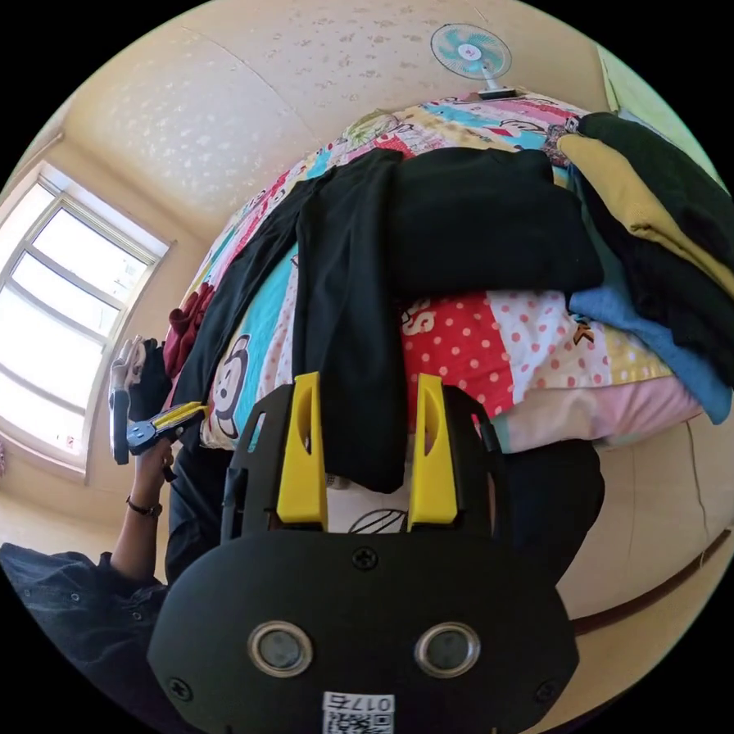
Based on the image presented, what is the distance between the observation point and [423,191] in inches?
11.57

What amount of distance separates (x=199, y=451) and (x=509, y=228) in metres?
0.845

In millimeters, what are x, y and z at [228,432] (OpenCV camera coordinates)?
(-288, 132, 419)

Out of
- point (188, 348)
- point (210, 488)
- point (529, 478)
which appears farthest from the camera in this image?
point (188, 348)

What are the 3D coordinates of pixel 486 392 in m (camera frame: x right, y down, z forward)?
(0.124, 0.026, 0.220)

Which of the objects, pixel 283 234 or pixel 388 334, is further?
pixel 283 234

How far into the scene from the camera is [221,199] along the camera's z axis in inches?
61.22

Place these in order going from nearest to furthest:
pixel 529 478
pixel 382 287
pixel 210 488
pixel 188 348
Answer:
pixel 529 478 → pixel 382 287 → pixel 210 488 → pixel 188 348

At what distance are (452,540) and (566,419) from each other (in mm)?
235

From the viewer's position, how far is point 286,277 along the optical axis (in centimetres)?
53.5

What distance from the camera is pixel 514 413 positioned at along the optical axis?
21.0 centimetres

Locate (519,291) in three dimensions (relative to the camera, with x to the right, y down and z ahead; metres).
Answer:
(0.186, -0.095, 0.239)

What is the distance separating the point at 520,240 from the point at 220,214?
2.527 meters

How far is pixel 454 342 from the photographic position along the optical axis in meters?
0.255

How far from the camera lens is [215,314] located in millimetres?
649

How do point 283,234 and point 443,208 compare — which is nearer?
point 443,208

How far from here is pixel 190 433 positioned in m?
0.517

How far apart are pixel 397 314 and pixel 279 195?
1.309 meters

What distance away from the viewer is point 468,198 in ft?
0.808

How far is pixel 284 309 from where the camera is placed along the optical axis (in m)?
0.473

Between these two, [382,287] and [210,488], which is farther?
[210,488]

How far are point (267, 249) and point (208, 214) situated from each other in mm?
1928

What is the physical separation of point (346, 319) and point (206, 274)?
1.364 meters
